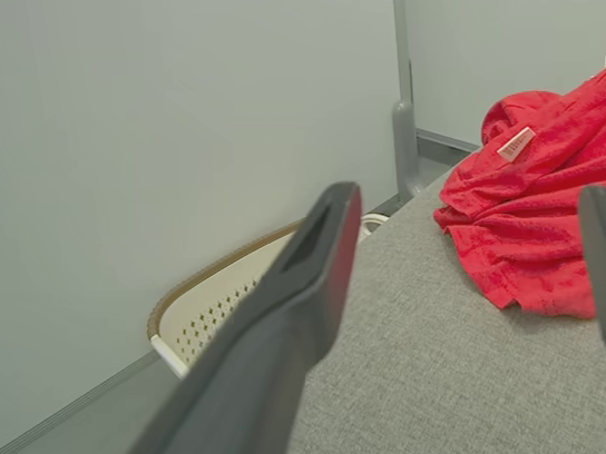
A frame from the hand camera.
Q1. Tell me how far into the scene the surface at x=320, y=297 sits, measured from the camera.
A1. Around 0.081 meters.

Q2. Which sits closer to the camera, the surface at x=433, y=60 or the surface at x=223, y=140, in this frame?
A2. The surface at x=223, y=140.

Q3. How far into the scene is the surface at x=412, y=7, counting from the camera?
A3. Around 0.987 meters.

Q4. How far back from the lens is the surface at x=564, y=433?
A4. Around 0.238 meters.

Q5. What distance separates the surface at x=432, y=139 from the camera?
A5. Around 1.115 meters.

